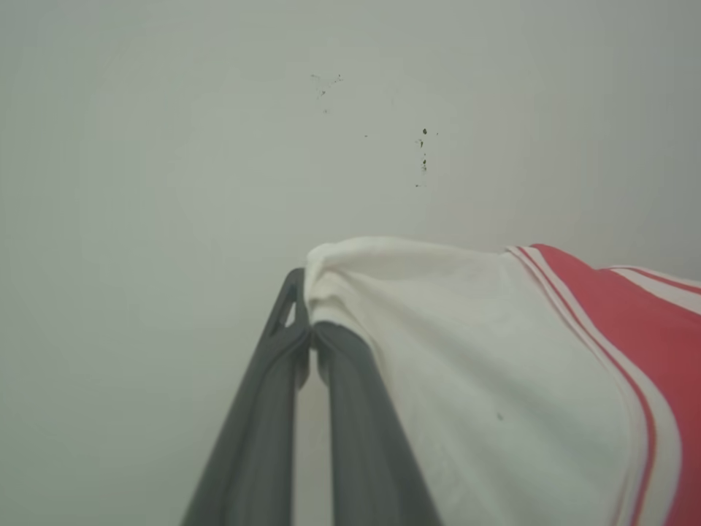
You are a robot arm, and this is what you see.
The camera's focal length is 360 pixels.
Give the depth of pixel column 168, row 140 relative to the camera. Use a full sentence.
Pixel column 168, row 140 has a depth from the camera of 32.2 centimetres.
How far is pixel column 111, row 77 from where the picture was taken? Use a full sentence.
The distance from the camera to pixel column 111, row 77 is 30.9 centimetres.
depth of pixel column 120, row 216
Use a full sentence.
The estimated depth of pixel column 120, row 216 from the camera is 32.3 centimetres.
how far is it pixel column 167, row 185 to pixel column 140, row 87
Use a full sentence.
The straight-line distance between pixel column 167, row 185 and pixel column 140, row 87 is 9.3 centimetres.
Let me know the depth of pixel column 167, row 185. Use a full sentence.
Pixel column 167, row 185 sits 32.8 centimetres from the camera.
